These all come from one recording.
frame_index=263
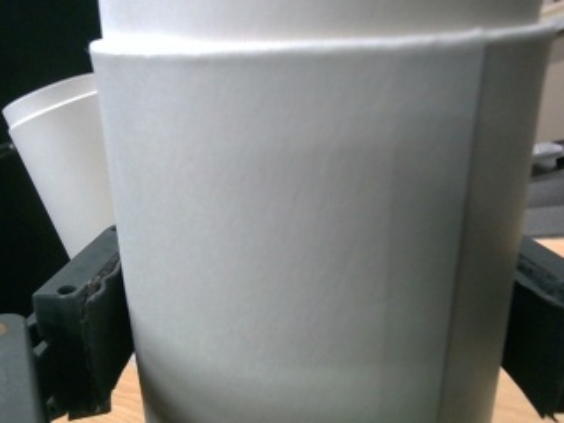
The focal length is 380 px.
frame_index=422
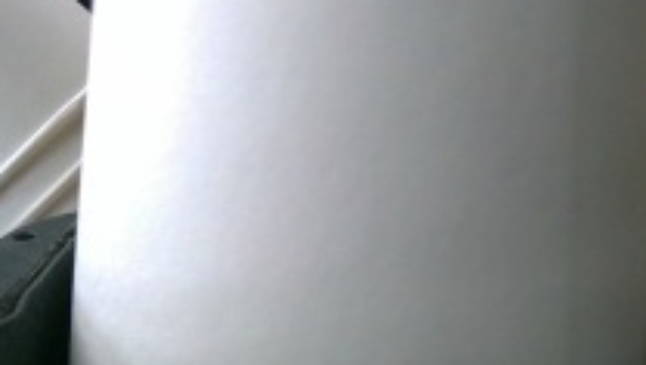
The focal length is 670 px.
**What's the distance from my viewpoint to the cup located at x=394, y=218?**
Roughly 5.9 cm.

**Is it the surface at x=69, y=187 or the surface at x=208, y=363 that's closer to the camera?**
The surface at x=208, y=363.

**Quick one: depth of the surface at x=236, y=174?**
Roughly 6.2 cm.

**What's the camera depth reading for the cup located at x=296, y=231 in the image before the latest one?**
Roughly 5.0 cm.

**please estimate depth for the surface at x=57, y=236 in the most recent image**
Roughly 8.8 cm.

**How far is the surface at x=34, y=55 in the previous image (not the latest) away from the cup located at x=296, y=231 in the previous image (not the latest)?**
Roughly 150.9 cm.

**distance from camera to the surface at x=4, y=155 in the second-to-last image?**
Roughly 116.0 cm.

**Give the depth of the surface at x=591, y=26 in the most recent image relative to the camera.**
Roughly 6.2 cm.

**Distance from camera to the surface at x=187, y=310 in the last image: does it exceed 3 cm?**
Yep.

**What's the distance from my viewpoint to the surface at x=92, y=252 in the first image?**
Roughly 7.8 cm.

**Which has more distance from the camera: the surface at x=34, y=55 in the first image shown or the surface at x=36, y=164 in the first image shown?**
The surface at x=34, y=55 in the first image shown.

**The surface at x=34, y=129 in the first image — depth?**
Roughly 20.2 cm.

